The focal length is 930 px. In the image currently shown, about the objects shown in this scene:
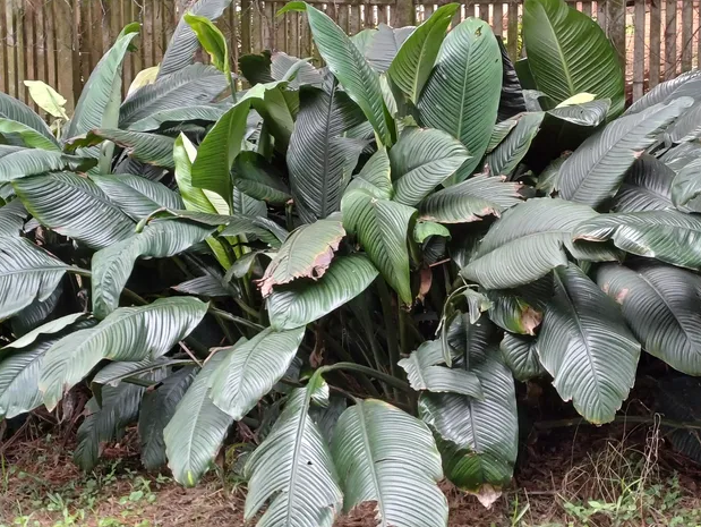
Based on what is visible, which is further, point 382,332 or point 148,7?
point 148,7

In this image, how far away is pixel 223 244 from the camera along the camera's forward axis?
10.9 ft

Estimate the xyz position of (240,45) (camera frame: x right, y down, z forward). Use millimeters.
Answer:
(-1005, -1989, 8549)

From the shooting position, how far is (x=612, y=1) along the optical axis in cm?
769

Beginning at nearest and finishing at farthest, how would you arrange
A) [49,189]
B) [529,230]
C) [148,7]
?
[529,230] < [49,189] < [148,7]

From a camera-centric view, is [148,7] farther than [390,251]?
Yes

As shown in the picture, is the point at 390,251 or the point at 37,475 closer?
the point at 390,251

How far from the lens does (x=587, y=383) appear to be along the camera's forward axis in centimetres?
269

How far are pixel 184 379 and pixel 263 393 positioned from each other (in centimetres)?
78

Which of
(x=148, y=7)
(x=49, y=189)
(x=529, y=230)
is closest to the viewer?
(x=529, y=230)

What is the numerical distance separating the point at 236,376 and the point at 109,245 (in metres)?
0.87

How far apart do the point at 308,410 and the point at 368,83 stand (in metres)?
1.14

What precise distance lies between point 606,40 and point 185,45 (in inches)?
70.8

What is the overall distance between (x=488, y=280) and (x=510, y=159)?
747 mm

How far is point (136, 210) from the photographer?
343cm

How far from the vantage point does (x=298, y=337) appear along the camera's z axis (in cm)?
286

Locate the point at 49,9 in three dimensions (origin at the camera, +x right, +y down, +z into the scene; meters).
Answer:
(-2.75, -2.32, 8.55)

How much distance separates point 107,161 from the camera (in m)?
3.77

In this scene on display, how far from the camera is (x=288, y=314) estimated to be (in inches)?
113

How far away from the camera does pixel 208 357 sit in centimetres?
314

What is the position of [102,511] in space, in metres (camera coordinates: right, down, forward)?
(-0.86, 0.86, 3.22)

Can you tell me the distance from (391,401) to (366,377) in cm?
13

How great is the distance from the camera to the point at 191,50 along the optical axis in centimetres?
410
